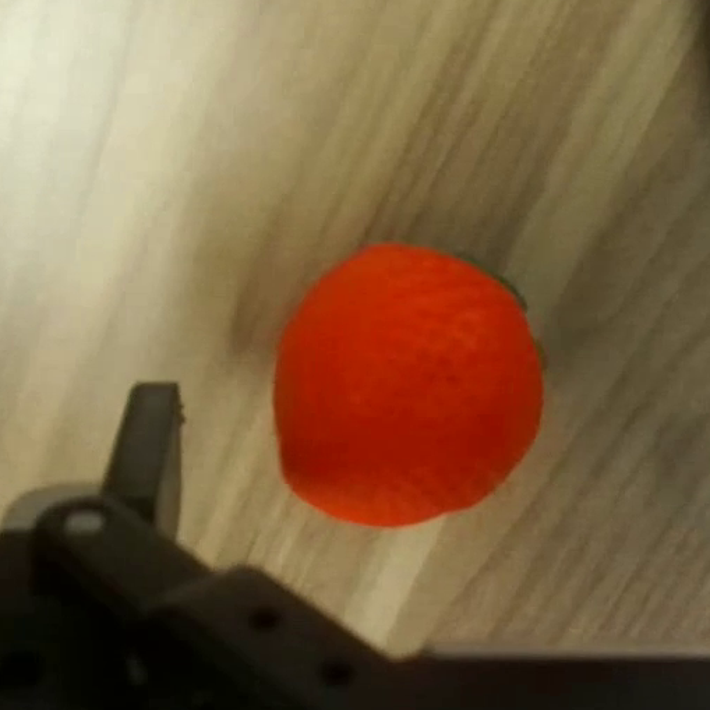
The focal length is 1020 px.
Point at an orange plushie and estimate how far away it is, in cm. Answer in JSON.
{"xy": [410, 374], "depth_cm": 14.6}
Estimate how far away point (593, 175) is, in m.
0.178
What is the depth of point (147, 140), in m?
0.179
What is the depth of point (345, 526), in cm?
20.2
